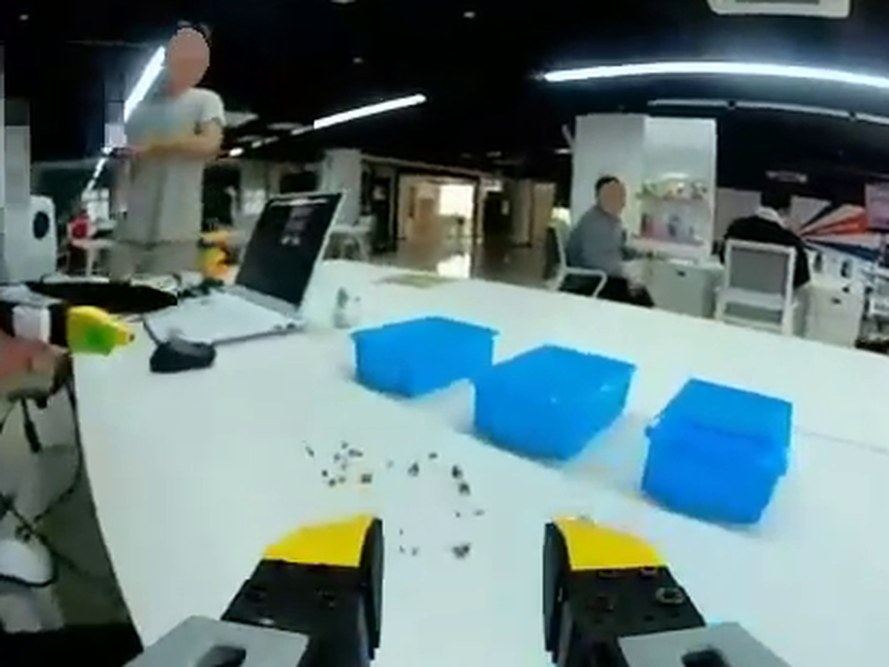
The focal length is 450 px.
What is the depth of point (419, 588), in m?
0.224
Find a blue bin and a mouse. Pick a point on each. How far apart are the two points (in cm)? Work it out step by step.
Blue bin: pixel (411, 358), depth ≈ 49.5 cm
Mouse: pixel (174, 358), depth ≈ 50.8 cm
Gap across the image ≈ 32.3 cm
Depth gap = 50.8 - 49.5 = 1.3 cm
Distance = sqrt(gap across the image^2 + depth gap^2) = sqrt(32.3^2 + 1.3^2) = 32.3 cm
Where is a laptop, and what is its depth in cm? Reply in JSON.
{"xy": [263, 300], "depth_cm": 83.1}
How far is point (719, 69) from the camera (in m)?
2.929
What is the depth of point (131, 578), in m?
0.179
